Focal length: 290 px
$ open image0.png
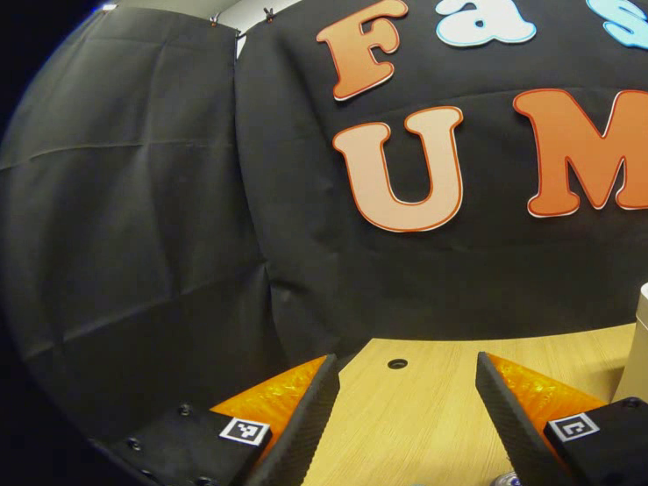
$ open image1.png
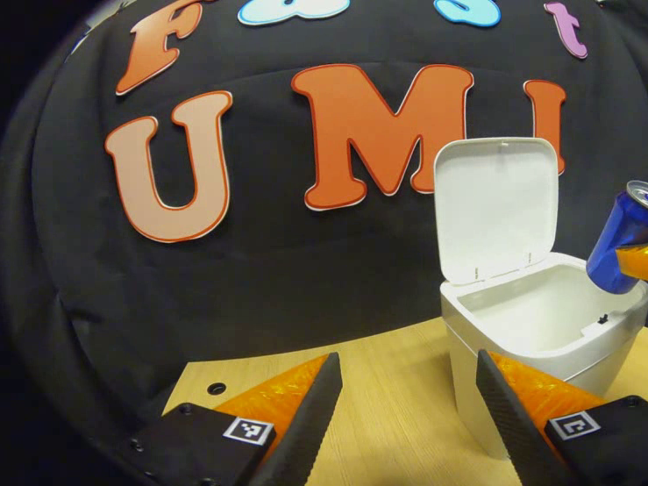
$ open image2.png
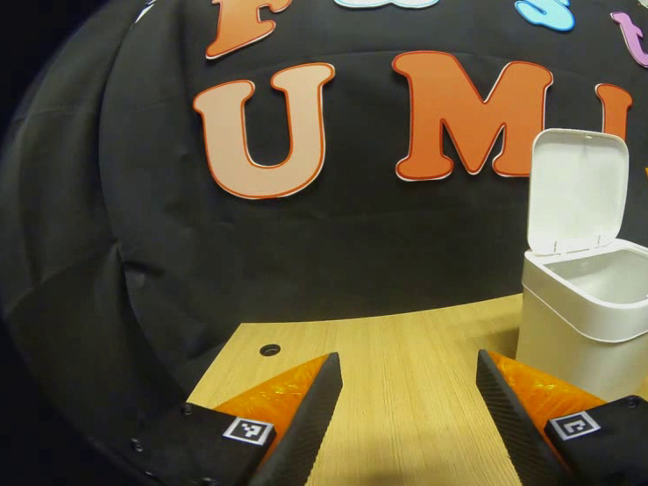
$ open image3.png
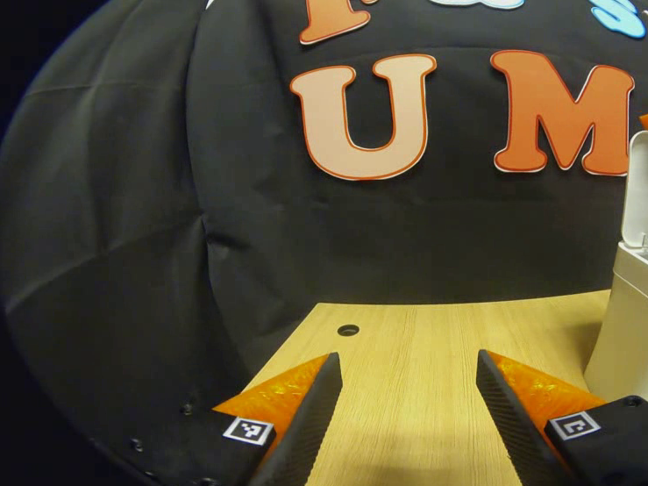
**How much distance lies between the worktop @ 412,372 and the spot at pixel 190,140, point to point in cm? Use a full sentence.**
The actual distance between the worktop @ 412,372 and the spot at pixel 190,140 is close to 70.8cm.

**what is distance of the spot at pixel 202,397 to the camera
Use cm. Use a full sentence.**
The spot at pixel 202,397 appears at a camera distance of 52.5cm.

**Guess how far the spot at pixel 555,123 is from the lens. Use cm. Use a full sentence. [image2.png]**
The distance between the lens and the spot at pixel 555,123 is 42.0cm.

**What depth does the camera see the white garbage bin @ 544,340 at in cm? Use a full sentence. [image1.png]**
The photo places the white garbage bin @ 544,340 at a depth of 32.5cm.

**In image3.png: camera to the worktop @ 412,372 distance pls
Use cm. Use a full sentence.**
Relative to the camera, the worktop @ 412,372 sits at a depth of 51.1cm.

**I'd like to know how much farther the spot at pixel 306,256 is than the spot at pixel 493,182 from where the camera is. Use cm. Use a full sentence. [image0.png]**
Measured from the camera, the spot at pixel 306,256 sits behind the spot at pixel 493,182 by 23.8cm.

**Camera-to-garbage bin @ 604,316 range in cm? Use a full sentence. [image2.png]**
Relative to the camera, the garbage bin @ 604,316 sits at a depth of 14.8cm.

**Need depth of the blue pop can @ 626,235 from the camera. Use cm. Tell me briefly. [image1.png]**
The blue pop can @ 626,235 is at a depth of 12.5cm.

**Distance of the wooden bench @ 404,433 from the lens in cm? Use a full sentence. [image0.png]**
The distance between the lens and the wooden bench @ 404,433 is 35.4cm.

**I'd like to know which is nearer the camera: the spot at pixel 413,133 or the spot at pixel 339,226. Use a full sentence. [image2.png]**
The nearer to the camera, of the spot at pixel 413,133 and the spot at pixel 339,226, is the spot at pixel 413,133.

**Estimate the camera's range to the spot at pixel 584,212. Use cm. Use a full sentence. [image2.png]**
Measured from the camera, the spot at pixel 584,212 is 27.4cm away.

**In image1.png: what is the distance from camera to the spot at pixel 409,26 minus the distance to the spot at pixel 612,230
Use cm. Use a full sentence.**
Along the optical axis, the spot at pixel 409,26 is offset behind the spot at pixel 612,230 by 26.5cm.

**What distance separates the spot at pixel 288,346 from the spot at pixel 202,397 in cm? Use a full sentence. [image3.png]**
The vector from the spot at pixel 288,346 to the spot at pixel 202,397 has a length of 28.1cm.

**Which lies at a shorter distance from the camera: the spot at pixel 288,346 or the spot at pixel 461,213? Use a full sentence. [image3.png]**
Of the spot at pixel 288,346 and the spot at pixel 461,213, the shallower in depth is the spot at pixel 461,213.

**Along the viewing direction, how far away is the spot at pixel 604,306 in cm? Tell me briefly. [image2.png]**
The spot at pixel 604,306 sits 14.8cm from the camera.

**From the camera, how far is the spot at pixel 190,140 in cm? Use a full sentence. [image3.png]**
From where the picture was taken, the spot at pixel 190,140 is about 50.3cm away.

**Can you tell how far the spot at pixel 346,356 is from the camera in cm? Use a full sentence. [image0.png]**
The spot at pixel 346,356 appears at a camera distance of 69.2cm.

